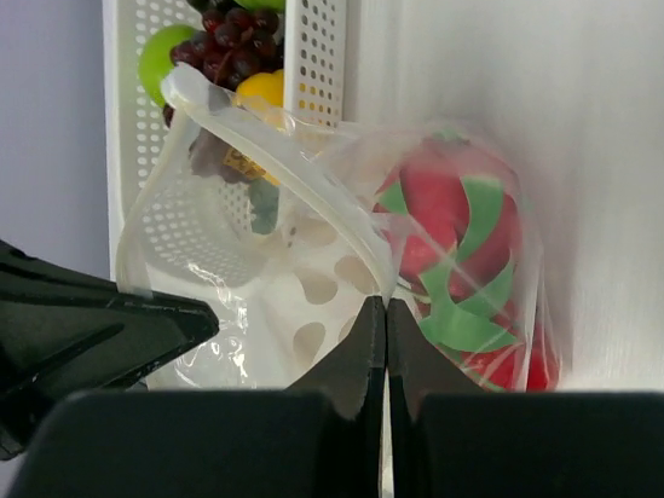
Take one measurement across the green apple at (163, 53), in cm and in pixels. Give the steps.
True size ~ 6.5 cm
Opposite edges: (146, 92), (176, 24)
Apparent size = sqrt((176 - 146)**2 + (92 - 24)**2) = 74 px
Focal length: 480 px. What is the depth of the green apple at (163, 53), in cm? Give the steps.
Depth = focal length * true size / apparent size = 480 * 6.5 / 74 = 42.2 cm
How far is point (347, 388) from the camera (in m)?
0.080
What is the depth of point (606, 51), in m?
0.287
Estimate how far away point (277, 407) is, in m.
0.034
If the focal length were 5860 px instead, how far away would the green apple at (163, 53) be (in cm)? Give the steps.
Depth = focal length * true size / apparent size = 5860 * 6.5 / 74 = 514.7 cm
